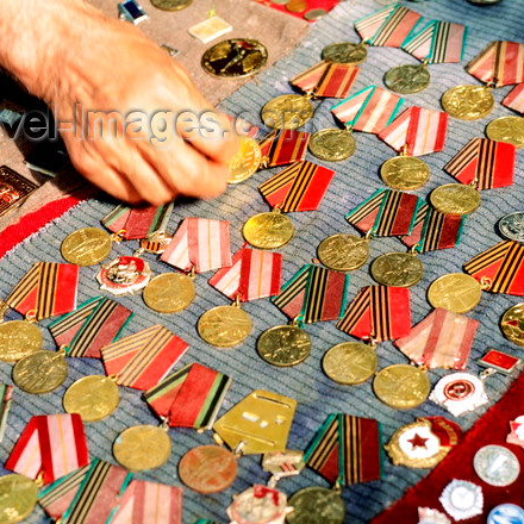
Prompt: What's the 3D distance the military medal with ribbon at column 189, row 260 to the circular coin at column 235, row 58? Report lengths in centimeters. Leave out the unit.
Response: 18.9

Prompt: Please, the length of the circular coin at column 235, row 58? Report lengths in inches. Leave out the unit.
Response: 1.8

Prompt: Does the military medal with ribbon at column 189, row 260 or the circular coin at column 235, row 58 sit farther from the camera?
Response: circular coin

